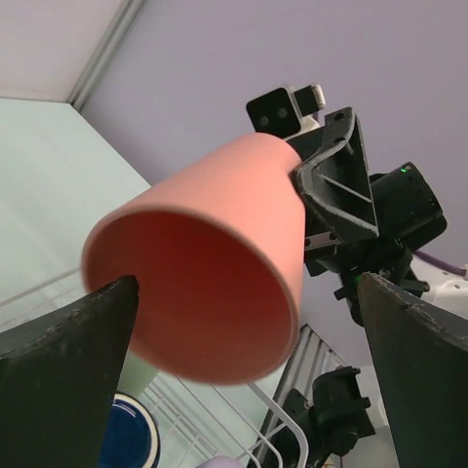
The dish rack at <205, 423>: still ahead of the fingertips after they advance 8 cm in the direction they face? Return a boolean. False
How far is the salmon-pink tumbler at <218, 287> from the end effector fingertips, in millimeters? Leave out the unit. 45
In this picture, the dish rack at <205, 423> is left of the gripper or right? left
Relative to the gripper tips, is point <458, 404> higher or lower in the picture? Lower
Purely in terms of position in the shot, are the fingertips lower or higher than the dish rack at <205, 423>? Higher
